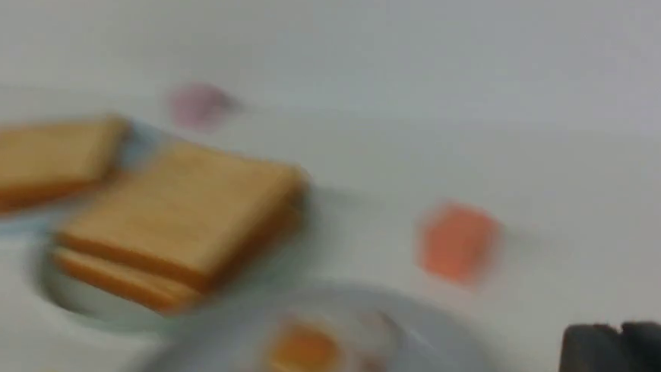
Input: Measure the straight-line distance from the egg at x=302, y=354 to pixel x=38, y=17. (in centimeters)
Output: About 55.0 centimeters.
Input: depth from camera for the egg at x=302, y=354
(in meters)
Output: Somewhere near 0.360 meters.
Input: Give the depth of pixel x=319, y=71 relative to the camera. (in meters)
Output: Approximately 0.641 meters.
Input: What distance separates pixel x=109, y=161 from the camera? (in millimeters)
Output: It's roughly 545 millimeters from the lens.
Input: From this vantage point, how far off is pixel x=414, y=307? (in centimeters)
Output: Roughly 38.7 centimeters.
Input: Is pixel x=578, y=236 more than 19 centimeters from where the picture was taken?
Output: yes
